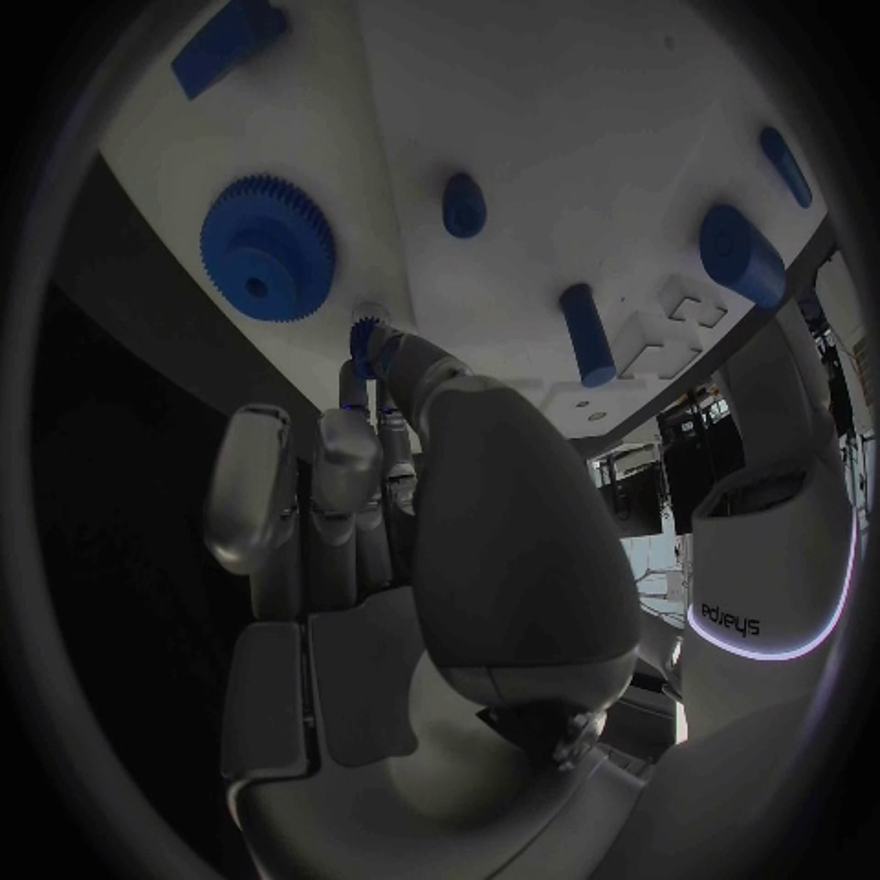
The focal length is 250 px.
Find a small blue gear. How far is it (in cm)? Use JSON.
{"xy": [266, 246], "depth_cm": 6.7}
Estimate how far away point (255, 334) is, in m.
0.130
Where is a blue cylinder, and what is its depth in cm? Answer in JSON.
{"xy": [596, 367], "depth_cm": 8.9}
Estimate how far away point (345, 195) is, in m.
0.073
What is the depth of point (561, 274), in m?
0.093
